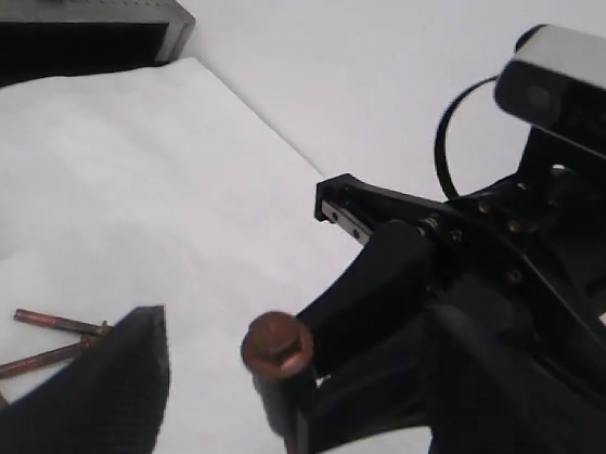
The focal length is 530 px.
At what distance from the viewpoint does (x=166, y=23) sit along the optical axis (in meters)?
0.773

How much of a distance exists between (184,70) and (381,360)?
0.726m

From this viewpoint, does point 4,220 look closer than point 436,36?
Yes

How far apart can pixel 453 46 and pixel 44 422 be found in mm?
701

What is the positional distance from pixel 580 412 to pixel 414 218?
0.137 m

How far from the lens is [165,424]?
1.339 feet

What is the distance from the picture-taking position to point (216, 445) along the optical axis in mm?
421

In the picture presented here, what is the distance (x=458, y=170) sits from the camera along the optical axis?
738 mm

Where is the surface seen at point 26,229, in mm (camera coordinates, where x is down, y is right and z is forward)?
(2, -235, 452)

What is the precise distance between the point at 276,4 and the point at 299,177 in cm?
25.3

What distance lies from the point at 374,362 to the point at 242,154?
599 mm

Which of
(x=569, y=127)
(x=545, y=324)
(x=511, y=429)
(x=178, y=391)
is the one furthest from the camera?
(x=178, y=391)

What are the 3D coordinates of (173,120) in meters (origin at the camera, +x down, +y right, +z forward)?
(-0.140, -0.170, 0.698)

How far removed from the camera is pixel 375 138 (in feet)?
2.538

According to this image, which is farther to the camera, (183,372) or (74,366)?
(183,372)

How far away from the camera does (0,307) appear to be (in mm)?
394

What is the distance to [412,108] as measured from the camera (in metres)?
0.736

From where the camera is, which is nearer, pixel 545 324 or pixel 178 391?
pixel 545 324

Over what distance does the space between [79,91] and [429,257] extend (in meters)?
0.560

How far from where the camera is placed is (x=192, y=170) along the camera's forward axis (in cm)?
64.4

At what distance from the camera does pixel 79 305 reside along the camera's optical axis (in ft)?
1.421

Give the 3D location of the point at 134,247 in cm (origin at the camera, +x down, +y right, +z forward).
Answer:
(2.0, -16.0, 50.8)

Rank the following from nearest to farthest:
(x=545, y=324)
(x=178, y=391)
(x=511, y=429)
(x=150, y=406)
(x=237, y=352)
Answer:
(x=511, y=429), (x=150, y=406), (x=545, y=324), (x=178, y=391), (x=237, y=352)
